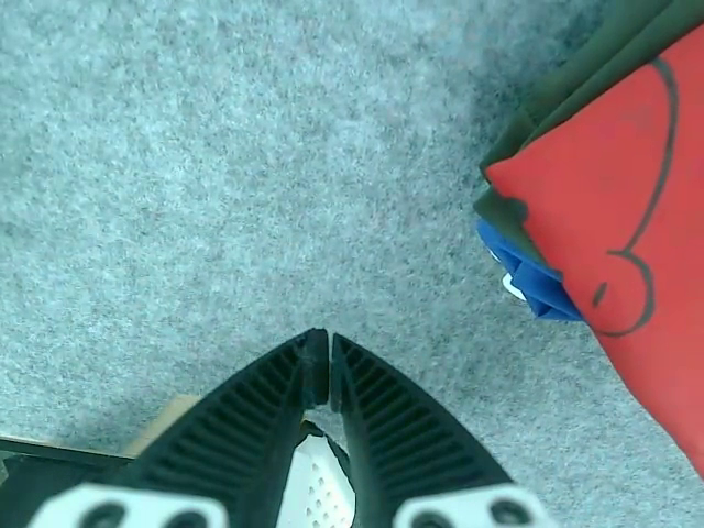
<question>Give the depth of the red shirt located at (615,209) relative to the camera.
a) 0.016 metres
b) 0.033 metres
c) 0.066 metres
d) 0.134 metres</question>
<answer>d</answer>
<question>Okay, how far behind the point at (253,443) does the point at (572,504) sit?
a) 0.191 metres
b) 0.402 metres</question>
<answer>a</answer>
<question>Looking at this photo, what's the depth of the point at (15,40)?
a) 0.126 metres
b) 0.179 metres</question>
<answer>b</answer>
